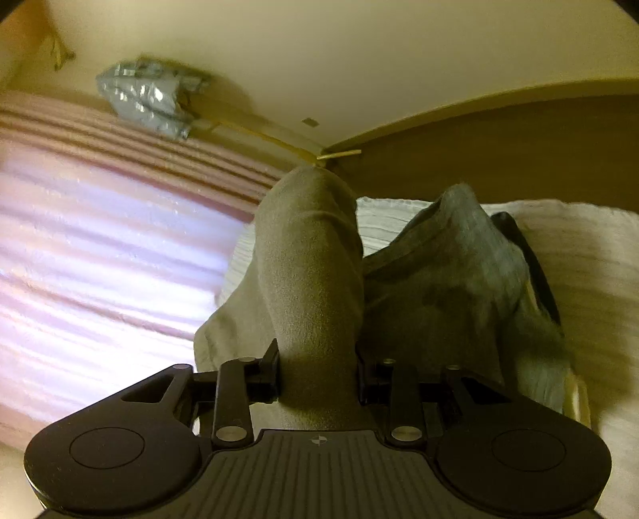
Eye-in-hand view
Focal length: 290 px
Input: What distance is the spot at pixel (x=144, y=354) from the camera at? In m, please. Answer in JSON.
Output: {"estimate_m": 1.632}
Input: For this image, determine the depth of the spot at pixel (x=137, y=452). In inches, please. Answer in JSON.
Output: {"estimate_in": 1.9}
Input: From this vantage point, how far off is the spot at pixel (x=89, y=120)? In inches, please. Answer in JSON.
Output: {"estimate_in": 49.6}
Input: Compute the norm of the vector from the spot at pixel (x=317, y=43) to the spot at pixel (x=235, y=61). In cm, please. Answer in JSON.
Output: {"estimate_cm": 49.8}
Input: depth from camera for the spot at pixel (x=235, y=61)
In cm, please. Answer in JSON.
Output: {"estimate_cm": 124.9}
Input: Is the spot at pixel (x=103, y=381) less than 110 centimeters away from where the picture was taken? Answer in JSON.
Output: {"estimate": false}
